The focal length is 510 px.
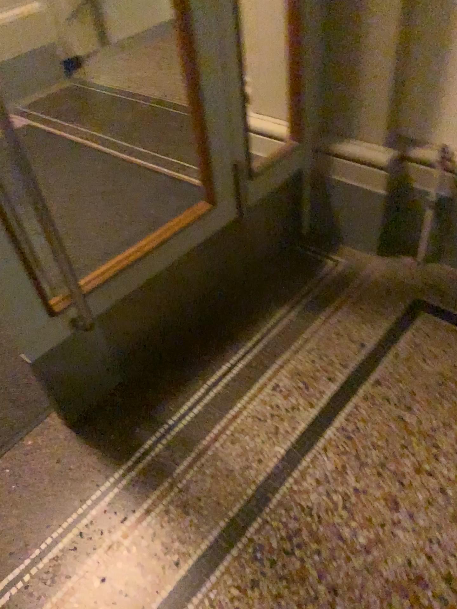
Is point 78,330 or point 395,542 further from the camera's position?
point 78,330

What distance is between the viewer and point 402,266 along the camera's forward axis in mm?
1934

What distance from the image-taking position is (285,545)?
127 cm

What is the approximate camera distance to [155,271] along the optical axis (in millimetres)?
1611

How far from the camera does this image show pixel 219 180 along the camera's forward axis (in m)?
1.67

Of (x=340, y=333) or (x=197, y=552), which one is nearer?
(x=197, y=552)

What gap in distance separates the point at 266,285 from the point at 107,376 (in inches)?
27.4

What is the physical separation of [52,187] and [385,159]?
172 cm

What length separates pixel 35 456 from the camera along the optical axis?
4.96 ft

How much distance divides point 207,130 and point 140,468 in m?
1.02

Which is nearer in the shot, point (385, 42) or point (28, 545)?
point (28, 545)

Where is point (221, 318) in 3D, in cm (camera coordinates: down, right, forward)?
(8, -2, 186)

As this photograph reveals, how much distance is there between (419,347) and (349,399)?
32cm

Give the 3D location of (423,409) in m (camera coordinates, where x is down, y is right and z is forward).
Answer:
(0.33, 0.58, 1.50)

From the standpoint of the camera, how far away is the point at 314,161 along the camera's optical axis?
196 cm

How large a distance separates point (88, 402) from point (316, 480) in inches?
29.4

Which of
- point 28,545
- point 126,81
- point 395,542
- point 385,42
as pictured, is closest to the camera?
point 395,542

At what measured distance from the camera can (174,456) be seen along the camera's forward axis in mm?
1474

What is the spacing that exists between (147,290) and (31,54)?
2.87 metres

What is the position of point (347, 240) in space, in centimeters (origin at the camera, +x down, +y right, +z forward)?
(-23, 48, 204)

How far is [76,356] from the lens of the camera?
59.2 inches

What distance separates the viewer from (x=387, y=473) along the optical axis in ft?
4.49

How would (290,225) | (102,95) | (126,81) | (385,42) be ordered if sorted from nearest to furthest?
1. (385,42)
2. (290,225)
3. (126,81)
4. (102,95)
